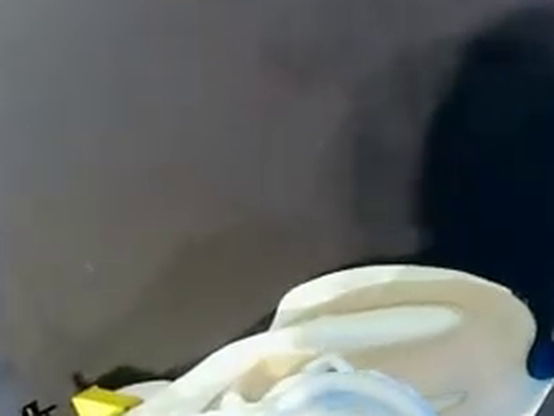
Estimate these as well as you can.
What is the distance between the camera and the surface at (191, 347)?
1) 0.234 metres
2) 0.356 metres
1
Which is further into the scene, the surface at (519, 367) or the surface at (229, 157)?
1) the surface at (229, 157)
2) the surface at (519, 367)
1
What's the camera depth reading for the surface at (461, 245)?
1) 0.173 metres
2) 0.098 metres
1
If you measured straight from the surface at (481, 395) to the surface at (461, 245) with a ruler, what would you get?
1) 0.157 metres
2) 0.076 metres
3) 0.325 metres
2
How far from the camera would you say the surface at (481, 395) is?
1) 0.114 metres
2) 0.060 metres
1
